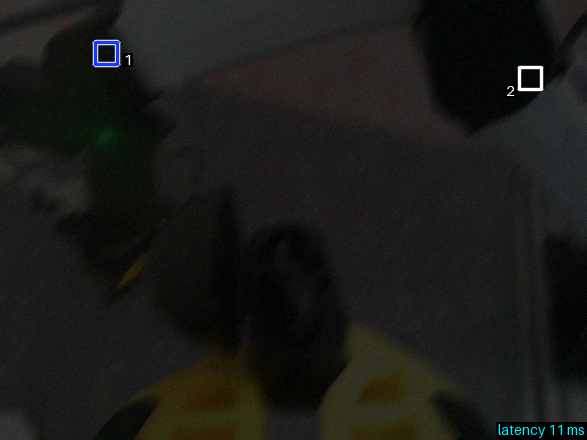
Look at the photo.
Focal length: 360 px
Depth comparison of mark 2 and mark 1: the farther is mark 1.
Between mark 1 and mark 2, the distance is 9.9 inches.
